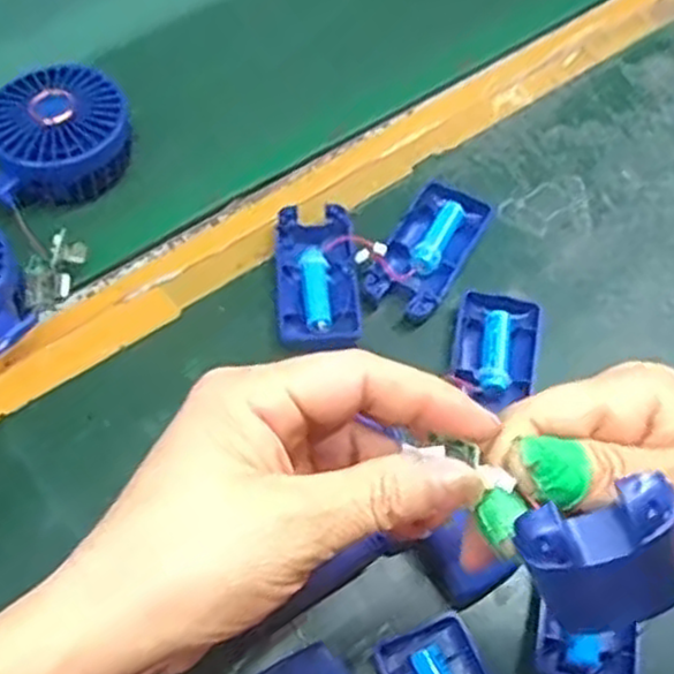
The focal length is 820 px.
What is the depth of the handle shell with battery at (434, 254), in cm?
48.5
